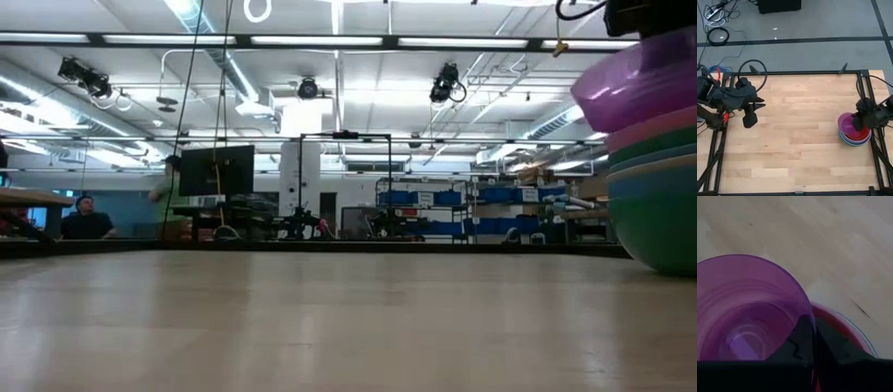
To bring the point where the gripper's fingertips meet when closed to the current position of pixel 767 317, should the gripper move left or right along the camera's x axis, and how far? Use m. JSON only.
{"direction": "left", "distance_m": 0.033}

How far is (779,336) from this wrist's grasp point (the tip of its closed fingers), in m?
0.046

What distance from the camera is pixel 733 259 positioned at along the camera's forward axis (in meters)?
0.134

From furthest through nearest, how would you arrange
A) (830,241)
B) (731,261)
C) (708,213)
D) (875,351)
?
(708,213) → (830,241) → (875,351) → (731,261)

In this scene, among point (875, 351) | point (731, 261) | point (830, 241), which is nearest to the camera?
point (731, 261)

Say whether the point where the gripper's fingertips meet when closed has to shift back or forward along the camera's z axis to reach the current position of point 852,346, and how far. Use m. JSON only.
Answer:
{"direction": "back", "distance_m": 0.041}

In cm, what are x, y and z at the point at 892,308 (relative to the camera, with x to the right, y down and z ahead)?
(14.4, 2.1, 26.0)

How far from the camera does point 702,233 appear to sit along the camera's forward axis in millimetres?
343

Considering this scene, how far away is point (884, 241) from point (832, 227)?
8.6cm

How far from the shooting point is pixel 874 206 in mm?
297

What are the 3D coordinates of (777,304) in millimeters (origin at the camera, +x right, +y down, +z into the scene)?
(-14, 8, 144)

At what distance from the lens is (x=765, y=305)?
14.7cm

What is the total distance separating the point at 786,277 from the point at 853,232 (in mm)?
212

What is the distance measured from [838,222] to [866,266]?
0.088 meters

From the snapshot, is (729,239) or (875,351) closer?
(875,351)

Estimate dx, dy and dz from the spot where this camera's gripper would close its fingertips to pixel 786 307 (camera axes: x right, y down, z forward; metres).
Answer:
(-0.017, -0.008, 0.033)

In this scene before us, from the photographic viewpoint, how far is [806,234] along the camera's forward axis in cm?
30.6

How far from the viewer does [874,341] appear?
255 millimetres

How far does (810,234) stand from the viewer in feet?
1.002

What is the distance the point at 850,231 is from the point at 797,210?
0.333ft

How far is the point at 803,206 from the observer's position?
31.8 centimetres

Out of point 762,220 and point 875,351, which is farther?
point 762,220

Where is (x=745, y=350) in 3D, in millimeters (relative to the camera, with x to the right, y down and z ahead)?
(-42, 48, 148)

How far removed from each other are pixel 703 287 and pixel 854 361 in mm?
125

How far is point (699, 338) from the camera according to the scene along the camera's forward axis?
0.145 meters

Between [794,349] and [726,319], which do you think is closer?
[794,349]

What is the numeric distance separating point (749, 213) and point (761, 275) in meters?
0.247
